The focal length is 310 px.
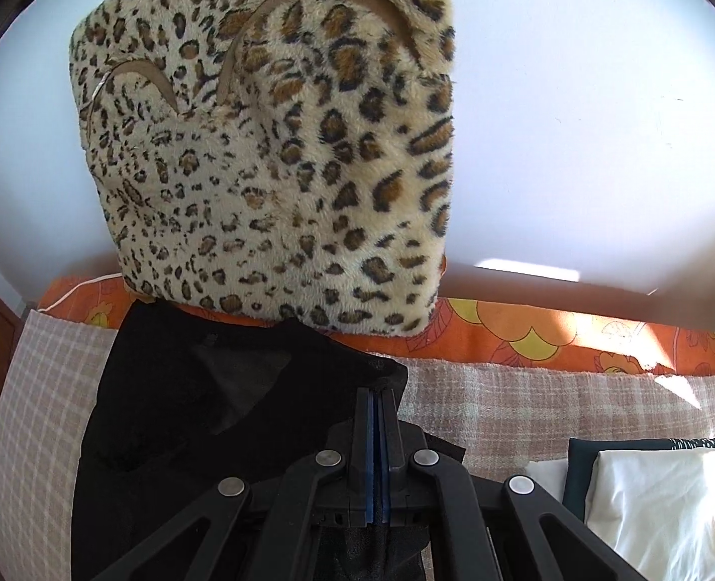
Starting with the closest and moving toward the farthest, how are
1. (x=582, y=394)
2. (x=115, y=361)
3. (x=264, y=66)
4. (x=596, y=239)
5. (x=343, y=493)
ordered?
(x=343, y=493) < (x=264, y=66) < (x=582, y=394) < (x=115, y=361) < (x=596, y=239)

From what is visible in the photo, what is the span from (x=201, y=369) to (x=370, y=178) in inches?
8.07

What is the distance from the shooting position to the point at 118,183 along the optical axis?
8.95 inches

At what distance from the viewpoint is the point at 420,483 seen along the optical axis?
66mm

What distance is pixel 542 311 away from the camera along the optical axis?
26.2 centimetres

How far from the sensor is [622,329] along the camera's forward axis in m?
0.24

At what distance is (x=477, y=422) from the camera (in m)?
0.20

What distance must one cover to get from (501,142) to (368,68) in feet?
0.49

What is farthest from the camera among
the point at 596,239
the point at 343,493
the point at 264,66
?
the point at 596,239

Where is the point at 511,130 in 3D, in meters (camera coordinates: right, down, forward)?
(0.129, -0.141, 0.217)

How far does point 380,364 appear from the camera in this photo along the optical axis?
0.23 m

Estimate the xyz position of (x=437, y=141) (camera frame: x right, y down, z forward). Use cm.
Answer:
(4.6, -8.8, 16.3)

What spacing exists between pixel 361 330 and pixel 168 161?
0.22m

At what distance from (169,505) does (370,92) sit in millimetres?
313

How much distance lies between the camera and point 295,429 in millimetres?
201

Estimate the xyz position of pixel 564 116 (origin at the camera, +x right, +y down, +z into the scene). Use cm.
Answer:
(17.2, -15.4, 18.9)

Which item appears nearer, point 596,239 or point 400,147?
point 400,147

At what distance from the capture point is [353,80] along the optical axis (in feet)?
0.48

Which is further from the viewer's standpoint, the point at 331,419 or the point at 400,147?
the point at 331,419

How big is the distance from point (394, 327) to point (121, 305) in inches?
13.44

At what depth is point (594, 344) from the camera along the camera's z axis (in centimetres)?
23.5

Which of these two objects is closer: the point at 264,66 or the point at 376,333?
the point at 264,66

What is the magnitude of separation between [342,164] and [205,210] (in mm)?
130
